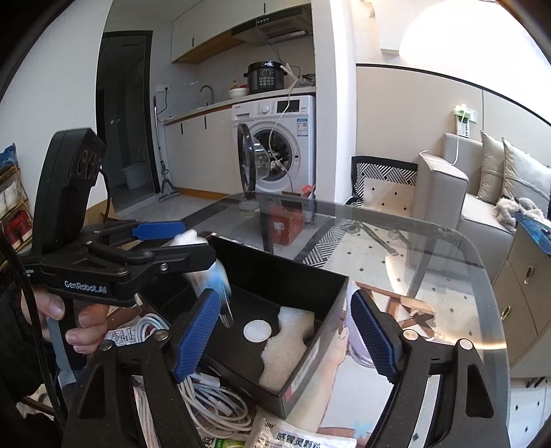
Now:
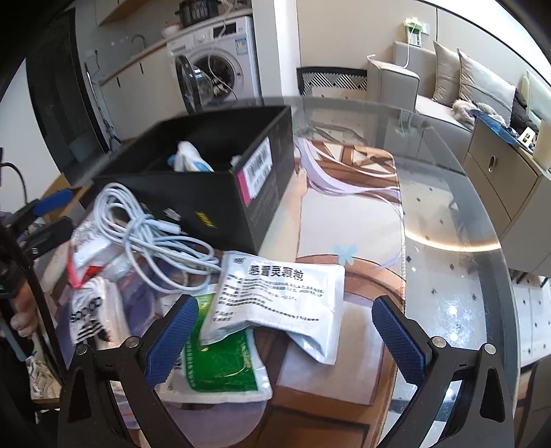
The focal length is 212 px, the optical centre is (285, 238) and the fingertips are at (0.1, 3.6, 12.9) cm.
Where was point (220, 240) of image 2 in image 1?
[255, 402]
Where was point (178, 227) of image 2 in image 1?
[218, 383]
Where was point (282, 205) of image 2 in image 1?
[318, 372]
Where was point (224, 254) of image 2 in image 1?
[257, 414]
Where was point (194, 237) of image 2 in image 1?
[231, 392]
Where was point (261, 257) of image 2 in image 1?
[289, 424]
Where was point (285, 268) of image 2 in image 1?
[307, 441]
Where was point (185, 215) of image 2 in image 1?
[225, 375]
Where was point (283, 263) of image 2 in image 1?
[307, 433]
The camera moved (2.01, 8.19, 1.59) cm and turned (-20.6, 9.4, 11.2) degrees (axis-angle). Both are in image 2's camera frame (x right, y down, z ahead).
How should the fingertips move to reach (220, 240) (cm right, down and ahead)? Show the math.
Match in image 1: (255, 402)
Lens distortion: too large to triangulate
Depth by eye ≈ 15.1 cm
Right of the camera ≈ -4.8 cm
Down from the camera ≈ 0.1 cm
Offset = (right, down, depth) - fingertips = (-4.8, 0.1, 15.1) - (0.1, 3.6, 12.9) = (-4.9, -3.5, 2.2) cm
Would closing now pinch that exact spot? no
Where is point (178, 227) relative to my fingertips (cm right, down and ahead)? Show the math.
Match in image 1: (218, 383)
Lens distortion: too large to triangulate
Depth by eye ≈ 14.0 cm
Right of the camera ≈ -7.8 cm
Down from the camera ≈ -0.8 cm
Offset = (right, down, depth) - fingertips = (-7.8, -0.8, 14.0) - (0.1, 3.6, 12.9) = (-7.9, -4.4, 1.1) cm
Would closing now pinch that exact spot? no
